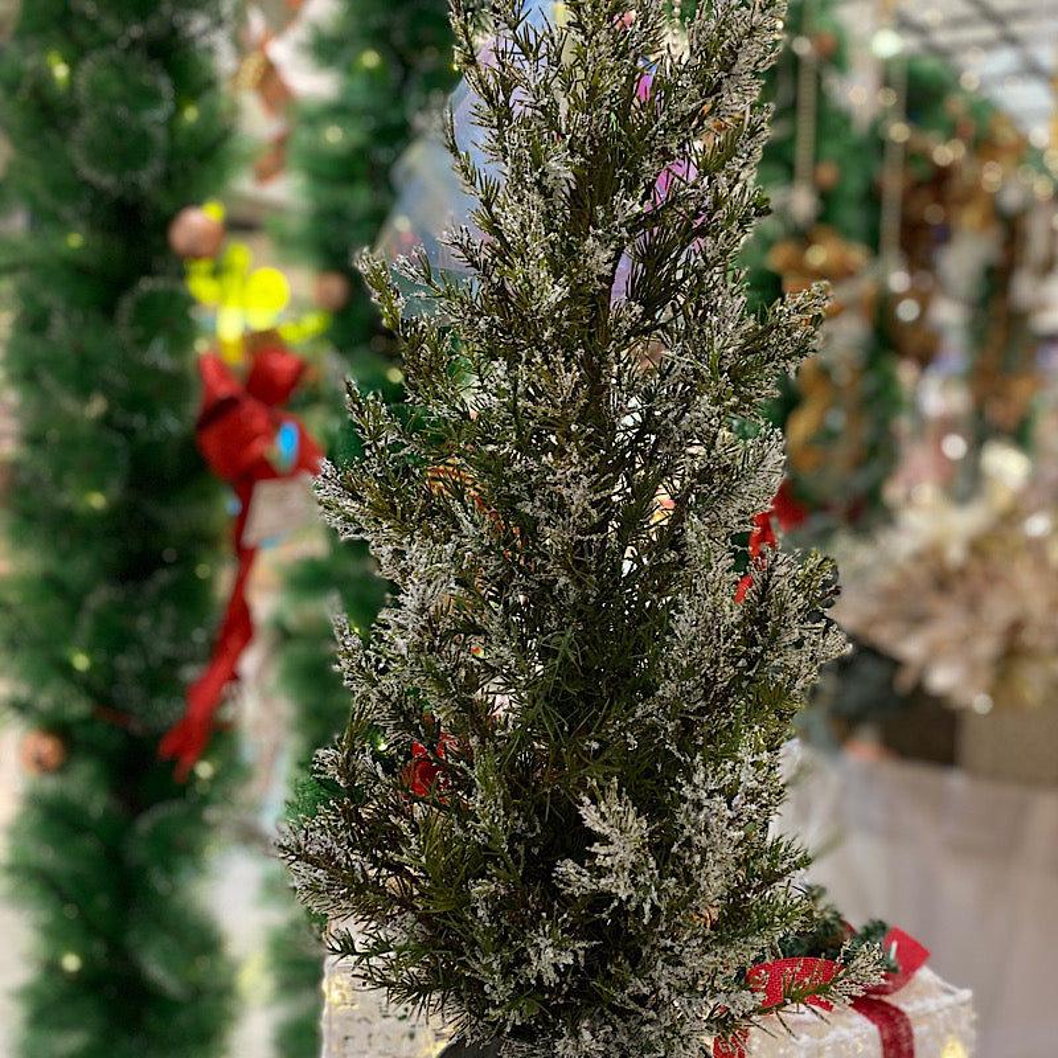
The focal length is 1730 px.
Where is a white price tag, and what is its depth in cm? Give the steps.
Pixel: (279, 509)
Edge pixels: (242, 541), (311, 482)
Size in the image = sqrt((311 - 242)^2 + (541 - 482)^2) = 91 px
True size ≈ 8.5 cm
Depth = focal length * true size / size in the image = 1730 * 8.5 / 91 = 161.6 cm
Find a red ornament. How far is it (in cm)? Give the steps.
Pixel: (241, 464)
Edge pixels: (185, 778), (269, 333)
Size in the image = sqrt((269 - 185)^2 + (778 - 333)^2) = 453 px
True size ≈ 41.5 cm
Depth = focal length * true size / size in the image = 1730 * 41.5 / 453 = 158.5 cm
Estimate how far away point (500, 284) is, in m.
0.933
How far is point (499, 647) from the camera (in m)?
0.931
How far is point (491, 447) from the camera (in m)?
0.934
